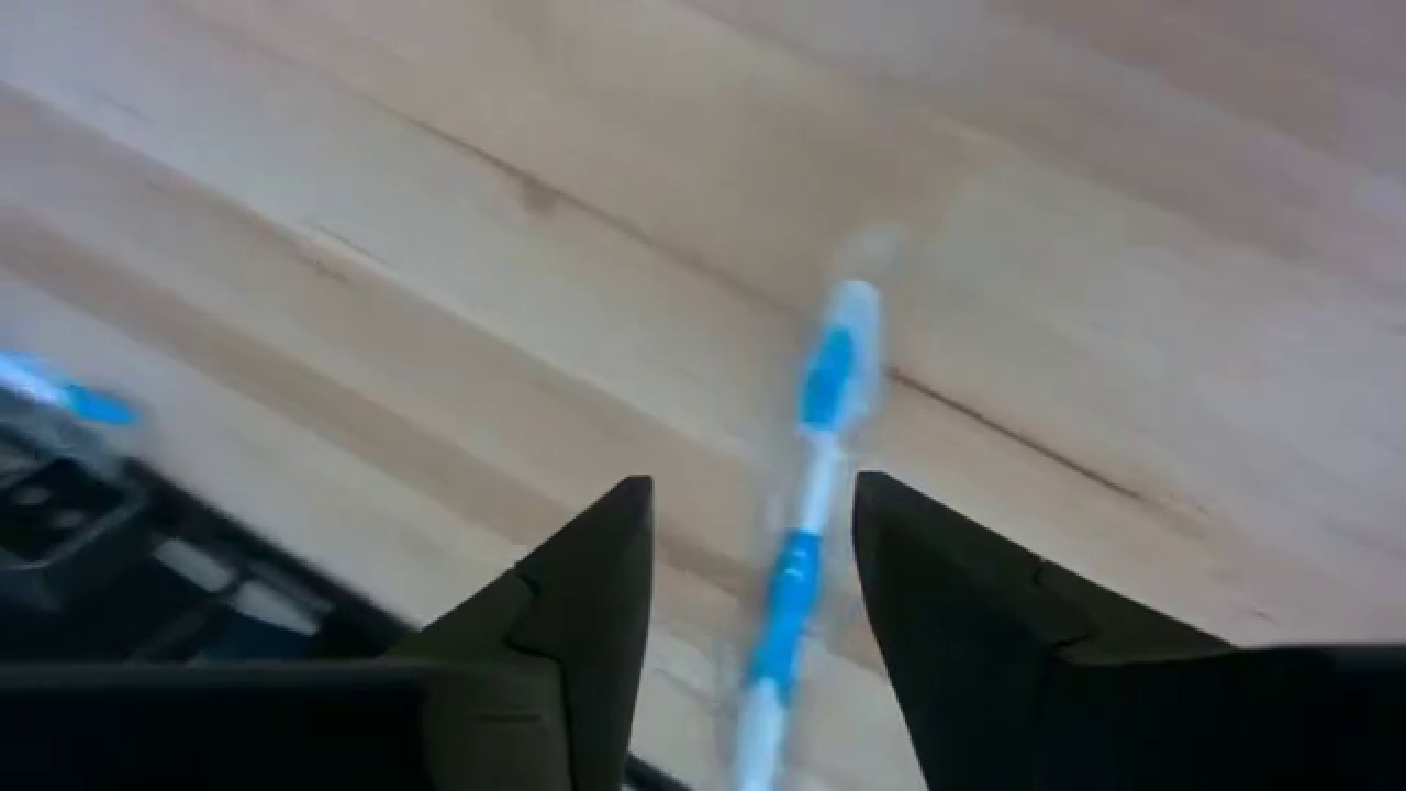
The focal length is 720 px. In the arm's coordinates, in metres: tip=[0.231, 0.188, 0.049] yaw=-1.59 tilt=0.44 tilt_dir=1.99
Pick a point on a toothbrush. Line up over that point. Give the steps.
Toothbrush: at (838, 398)
Where the gripper would land: (834, 385)
Error right in the picture ≈ 0.001 m
Error up in the picture ≈ -0.003 m
Picture right, in the arm's axes = (cos(yaw), sin(yaw)) = (cos(-1.59), sin(-1.59)) = (-0.019, -1.000)
Picture up, in the arm's axes = (-sin(yaw), cos(yaw)) = (1.000, -0.019)
Move = error right × picture right + error up × picture up = 0.001 × (-0.019, -1.000) + (-0.003) × (1.000, -0.019) = (-0.003, -0.001) m
Goal = tip + move = (0.231, 0.188) + (-0.003, -0.001) = (0.228, 0.187) m
Distance to move = √((-0.003)² + (-0.001)²) = 0.003 m
Lined up already (within 0.02 m)? 0.003 < 0.02, so yes
